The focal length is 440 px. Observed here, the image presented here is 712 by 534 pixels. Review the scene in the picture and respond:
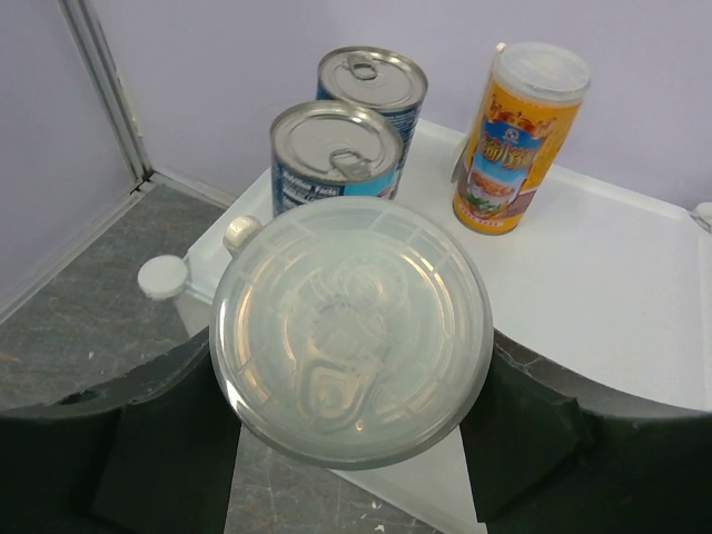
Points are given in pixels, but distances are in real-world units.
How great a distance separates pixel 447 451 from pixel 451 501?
0.115m

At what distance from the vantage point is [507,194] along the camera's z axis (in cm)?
35.3

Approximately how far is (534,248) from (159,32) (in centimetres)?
58.3

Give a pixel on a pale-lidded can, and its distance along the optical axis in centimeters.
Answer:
[350,328], 10.1 centimeters

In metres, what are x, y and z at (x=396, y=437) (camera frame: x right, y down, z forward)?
(0.009, 0.037, 0.094)

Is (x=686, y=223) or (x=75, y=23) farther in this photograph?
(x=75, y=23)

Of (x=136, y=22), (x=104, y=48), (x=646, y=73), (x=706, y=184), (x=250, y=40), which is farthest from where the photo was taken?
(x=104, y=48)

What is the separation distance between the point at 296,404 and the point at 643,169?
19.51 inches

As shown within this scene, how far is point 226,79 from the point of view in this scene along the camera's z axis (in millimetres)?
615

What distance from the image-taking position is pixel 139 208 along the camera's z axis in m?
0.782

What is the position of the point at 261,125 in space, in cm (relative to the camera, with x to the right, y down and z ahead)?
(-14.0, -21.3, 64.6)

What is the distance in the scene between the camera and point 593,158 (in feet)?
1.528

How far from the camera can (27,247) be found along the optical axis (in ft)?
2.307

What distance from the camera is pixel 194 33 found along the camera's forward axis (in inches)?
22.95

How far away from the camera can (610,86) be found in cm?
41.1

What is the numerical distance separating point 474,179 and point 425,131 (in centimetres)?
13.7

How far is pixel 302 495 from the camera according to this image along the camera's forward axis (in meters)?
0.519

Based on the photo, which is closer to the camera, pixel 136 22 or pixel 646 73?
pixel 646 73
